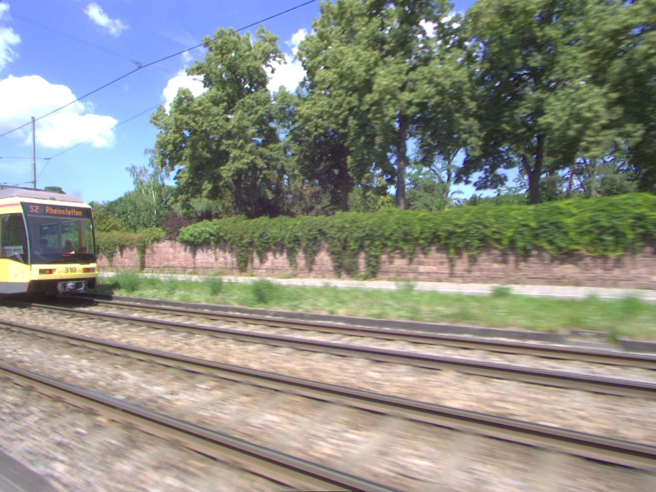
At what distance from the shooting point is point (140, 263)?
25.4 meters

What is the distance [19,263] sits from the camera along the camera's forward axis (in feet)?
37.0

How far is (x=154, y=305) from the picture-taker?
1211 cm

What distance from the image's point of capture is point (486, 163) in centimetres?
2600

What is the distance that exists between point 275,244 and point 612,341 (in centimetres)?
1521

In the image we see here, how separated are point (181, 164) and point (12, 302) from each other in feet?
43.6

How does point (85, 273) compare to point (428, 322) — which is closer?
point (428, 322)

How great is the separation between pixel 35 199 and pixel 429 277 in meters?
13.3

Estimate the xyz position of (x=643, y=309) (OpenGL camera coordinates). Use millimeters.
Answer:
(6012, -1166, -7698)

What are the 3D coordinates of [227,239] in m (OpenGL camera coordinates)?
(-5.30, 0.34, -21.11)

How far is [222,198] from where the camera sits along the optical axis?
29729 mm

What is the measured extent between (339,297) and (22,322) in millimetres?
7052

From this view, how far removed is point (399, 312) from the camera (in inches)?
334

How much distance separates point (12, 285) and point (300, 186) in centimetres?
2771

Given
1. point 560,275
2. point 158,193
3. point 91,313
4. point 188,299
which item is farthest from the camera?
point 158,193

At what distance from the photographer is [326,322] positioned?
8.70 metres

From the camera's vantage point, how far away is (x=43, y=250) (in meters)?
13.7

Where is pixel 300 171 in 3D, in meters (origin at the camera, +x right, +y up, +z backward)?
(-1.84, 4.85, -27.19)

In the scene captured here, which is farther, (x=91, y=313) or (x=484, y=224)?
(x=484, y=224)

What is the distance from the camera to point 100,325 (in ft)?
28.4

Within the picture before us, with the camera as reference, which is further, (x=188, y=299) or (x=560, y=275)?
(x=560, y=275)

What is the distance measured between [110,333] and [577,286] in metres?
13.5

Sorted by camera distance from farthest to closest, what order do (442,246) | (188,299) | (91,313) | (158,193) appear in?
1. (158,193)
2. (442,246)
3. (188,299)
4. (91,313)
